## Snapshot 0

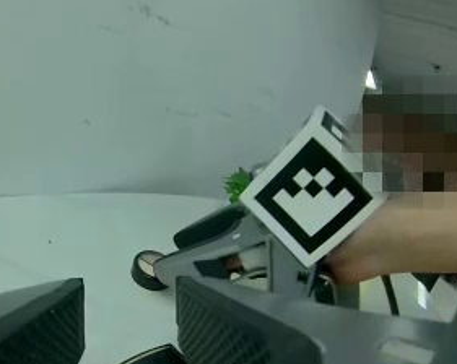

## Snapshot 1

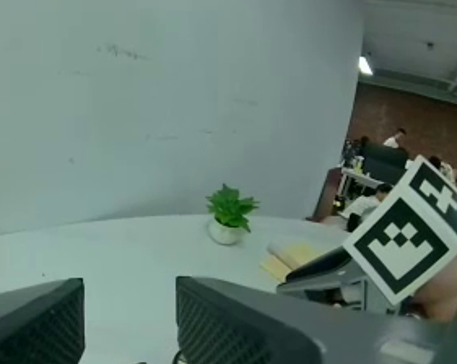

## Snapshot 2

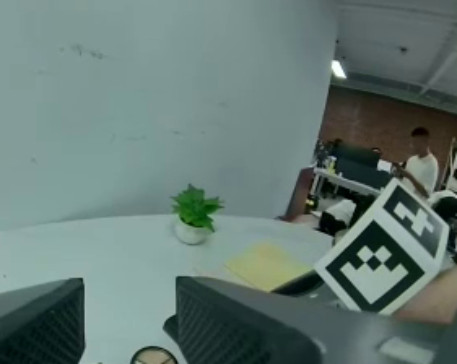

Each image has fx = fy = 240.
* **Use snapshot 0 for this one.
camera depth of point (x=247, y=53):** 21.8 inches
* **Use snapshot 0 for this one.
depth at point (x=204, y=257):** 7.9 inches
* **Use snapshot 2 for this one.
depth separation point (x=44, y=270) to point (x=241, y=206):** 33.1 inches
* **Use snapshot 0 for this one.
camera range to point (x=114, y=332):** 7.5 inches
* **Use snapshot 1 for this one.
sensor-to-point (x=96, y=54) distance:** 12.4 inches
